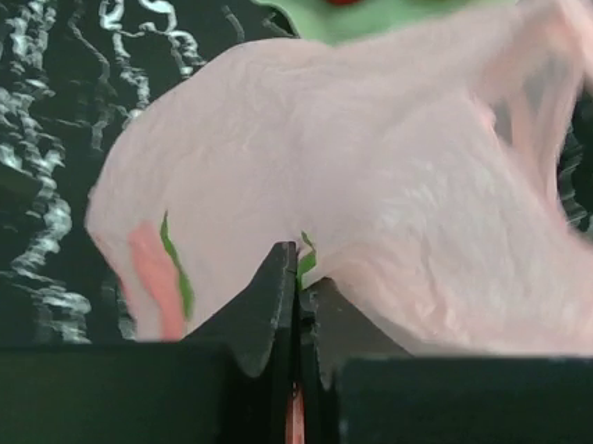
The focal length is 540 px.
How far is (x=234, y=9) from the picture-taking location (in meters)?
0.464

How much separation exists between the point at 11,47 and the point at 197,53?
0.177 meters

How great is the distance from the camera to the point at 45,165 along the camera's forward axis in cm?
45.6

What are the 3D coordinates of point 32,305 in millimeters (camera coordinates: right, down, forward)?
(-208, 66, 433)

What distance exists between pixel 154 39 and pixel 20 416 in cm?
48.0

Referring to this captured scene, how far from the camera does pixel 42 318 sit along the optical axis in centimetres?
43.0

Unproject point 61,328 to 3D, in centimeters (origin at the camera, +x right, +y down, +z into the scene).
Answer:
(-18.2, 8.2, 42.6)

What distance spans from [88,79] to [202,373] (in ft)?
1.592

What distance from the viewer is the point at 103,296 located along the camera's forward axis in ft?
1.402

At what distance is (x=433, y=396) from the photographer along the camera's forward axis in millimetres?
34

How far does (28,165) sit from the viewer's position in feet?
1.504

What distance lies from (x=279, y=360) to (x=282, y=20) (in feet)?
1.381

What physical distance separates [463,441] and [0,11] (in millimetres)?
583

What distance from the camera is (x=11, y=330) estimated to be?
43.1 cm

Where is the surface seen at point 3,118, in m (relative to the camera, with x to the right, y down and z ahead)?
(-0.257, -0.091, 0.471)

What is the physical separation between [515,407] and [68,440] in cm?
2.7

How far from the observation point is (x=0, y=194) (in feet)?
1.497

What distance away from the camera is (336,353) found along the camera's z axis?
8.0cm
